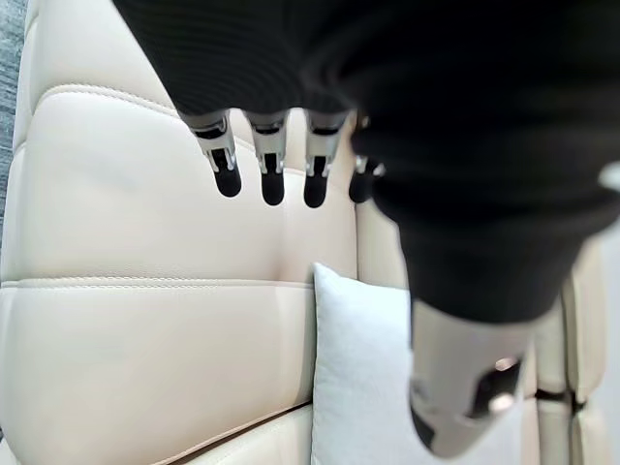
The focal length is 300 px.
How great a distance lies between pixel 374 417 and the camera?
1.546ft

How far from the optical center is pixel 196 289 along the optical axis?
354mm

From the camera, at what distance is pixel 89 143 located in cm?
29.0

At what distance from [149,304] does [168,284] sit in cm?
2.7

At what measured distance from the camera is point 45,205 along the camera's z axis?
276 mm

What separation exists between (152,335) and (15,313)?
111mm

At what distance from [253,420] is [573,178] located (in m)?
0.470

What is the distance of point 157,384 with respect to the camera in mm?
319

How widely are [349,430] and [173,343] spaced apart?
30.7 cm

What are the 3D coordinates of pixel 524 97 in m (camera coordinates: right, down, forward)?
(0.028, -0.021, 0.041)

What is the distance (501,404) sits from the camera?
6.1 cm

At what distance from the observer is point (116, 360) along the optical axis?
292 millimetres

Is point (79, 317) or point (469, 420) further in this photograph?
point (79, 317)

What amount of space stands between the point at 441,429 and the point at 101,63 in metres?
0.401

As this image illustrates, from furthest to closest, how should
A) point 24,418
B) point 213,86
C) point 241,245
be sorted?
1. point 241,245
2. point 24,418
3. point 213,86

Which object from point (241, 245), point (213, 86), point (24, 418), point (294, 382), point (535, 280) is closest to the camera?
point (535, 280)

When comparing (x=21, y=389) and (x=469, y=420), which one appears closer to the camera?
(x=469, y=420)

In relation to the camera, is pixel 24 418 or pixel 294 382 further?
pixel 294 382

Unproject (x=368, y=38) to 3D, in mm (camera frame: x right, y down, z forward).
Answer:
(8, -34, 49)

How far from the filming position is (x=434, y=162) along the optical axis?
0.161ft

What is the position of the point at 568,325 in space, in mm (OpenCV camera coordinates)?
(536, 159, 646)

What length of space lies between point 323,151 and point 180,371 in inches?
12.16

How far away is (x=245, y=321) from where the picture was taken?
1.349ft
